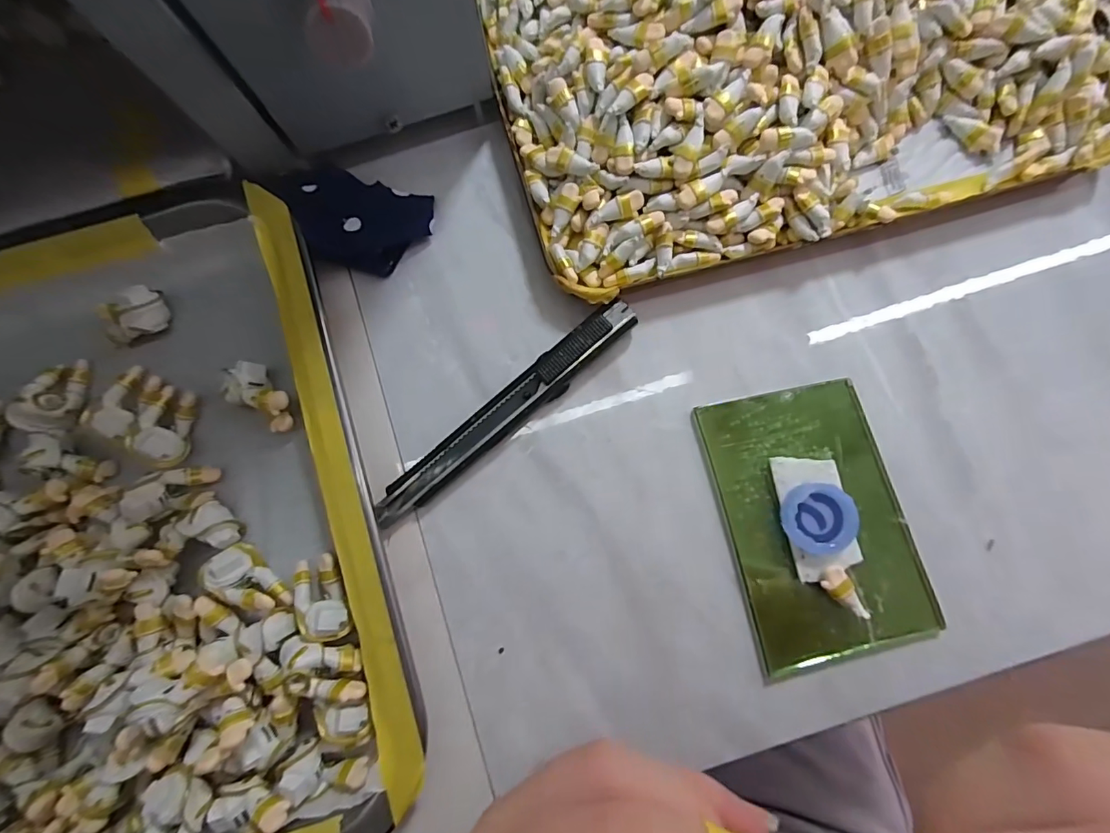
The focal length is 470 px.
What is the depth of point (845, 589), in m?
0.171
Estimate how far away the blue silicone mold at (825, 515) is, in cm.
17.9
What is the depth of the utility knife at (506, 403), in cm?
19.2
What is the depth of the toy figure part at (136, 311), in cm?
19.8
